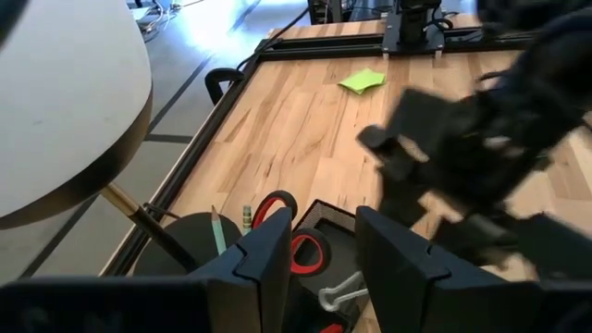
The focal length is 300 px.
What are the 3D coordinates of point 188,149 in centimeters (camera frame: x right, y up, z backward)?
(-20.3, 3.7, -55.5)

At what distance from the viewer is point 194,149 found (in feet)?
1.819

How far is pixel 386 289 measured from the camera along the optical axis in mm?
79

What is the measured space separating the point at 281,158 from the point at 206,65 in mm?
2538

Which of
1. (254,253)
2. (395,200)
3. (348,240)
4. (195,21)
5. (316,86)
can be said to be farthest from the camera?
(195,21)

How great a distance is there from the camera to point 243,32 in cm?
305.9

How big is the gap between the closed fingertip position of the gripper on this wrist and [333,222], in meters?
0.303

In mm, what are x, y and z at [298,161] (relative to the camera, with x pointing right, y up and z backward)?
(1, 13, -501)

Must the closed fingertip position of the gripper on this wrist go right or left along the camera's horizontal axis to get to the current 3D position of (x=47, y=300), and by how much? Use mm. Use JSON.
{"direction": "left", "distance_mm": 40}

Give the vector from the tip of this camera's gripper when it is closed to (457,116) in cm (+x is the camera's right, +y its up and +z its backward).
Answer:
(6.9, 4.6, -3.9)

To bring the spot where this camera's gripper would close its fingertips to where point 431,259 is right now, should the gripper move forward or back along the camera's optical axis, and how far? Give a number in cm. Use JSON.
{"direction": "back", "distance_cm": 4.4}

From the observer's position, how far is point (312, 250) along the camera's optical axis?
37.9 cm

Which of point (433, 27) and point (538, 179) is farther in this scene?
point (433, 27)

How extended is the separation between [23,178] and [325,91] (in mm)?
535

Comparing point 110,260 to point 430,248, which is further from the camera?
point 110,260

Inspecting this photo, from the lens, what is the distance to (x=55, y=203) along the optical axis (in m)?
0.179

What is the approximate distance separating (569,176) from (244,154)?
47.7cm

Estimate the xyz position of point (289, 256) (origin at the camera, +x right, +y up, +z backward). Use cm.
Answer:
(-0.3, -2.7, -9.4)

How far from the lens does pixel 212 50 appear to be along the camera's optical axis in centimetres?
292.6

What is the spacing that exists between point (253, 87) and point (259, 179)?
0.288 m

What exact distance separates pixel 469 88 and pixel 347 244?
1.260ft

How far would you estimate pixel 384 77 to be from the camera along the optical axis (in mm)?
607

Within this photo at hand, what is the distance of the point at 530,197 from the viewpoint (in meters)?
0.378

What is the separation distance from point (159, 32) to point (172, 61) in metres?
0.972

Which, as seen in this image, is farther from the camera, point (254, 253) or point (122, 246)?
point (122, 246)

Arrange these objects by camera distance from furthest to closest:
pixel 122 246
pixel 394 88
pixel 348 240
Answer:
pixel 394 88 > pixel 122 246 > pixel 348 240

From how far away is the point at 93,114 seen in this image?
17.5 centimetres
